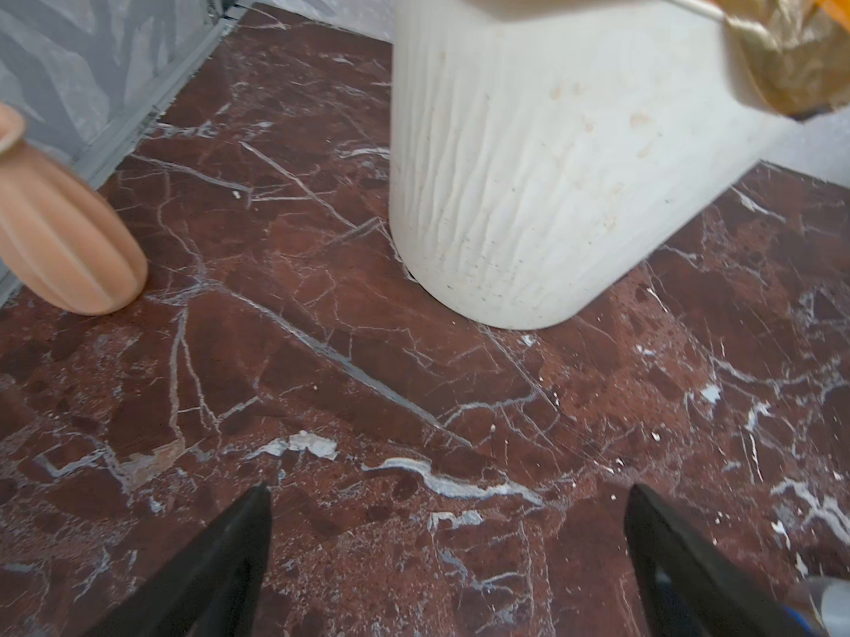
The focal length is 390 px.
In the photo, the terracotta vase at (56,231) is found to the left of the gripper.
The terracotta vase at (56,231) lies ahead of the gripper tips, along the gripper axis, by 14.1 centimeters.
